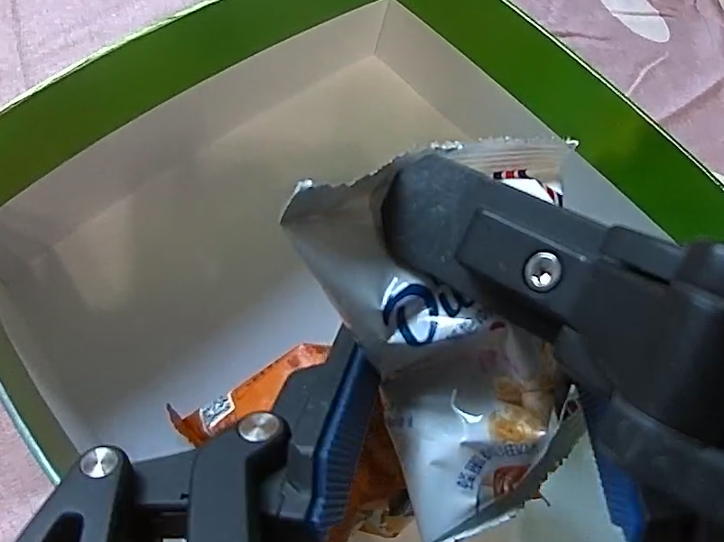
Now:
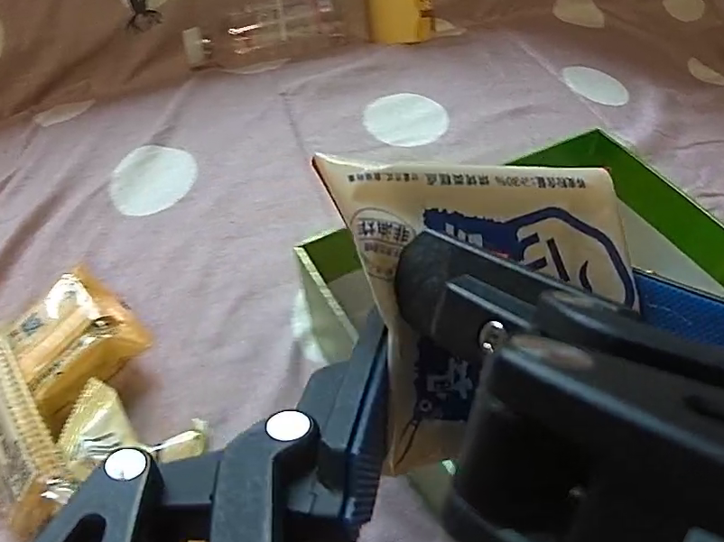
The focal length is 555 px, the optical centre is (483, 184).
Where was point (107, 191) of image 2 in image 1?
out of view
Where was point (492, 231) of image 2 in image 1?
moved
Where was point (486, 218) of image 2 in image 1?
moved
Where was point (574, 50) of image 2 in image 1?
out of view
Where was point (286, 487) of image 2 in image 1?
on the gripper
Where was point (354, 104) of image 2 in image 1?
out of view
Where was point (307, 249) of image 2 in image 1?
out of view
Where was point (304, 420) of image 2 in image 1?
on the gripper
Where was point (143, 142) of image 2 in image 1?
out of view
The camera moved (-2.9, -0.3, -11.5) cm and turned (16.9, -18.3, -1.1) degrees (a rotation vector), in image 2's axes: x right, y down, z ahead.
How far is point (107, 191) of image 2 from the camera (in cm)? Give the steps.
Same point in image 1: out of view, so can't triangulate
Depth by eye ≈ 32.4 cm
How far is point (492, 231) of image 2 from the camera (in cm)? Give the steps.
Same point in image 1: it moved, so can't triangulate
Depth by eye ≈ 12.5 cm
